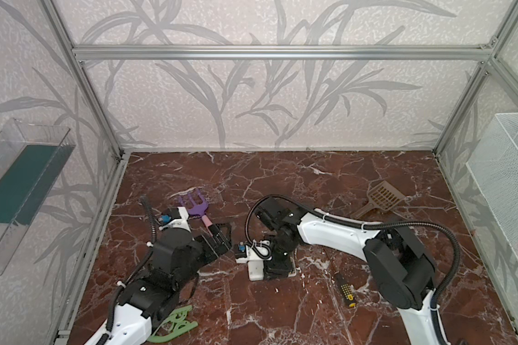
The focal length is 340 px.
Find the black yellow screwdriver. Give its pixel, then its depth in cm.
(346, 290), 88.8 cm
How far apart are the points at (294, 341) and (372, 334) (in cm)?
19.4
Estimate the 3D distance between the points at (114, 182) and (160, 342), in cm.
60.4
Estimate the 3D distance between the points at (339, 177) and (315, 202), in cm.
14.0
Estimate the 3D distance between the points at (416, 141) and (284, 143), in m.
0.501
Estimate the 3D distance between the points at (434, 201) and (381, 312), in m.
0.446
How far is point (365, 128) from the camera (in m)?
1.232
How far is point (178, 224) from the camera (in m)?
0.733
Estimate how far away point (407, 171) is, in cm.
119.1
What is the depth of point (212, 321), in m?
0.861
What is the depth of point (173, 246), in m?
0.597
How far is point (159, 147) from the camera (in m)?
1.288
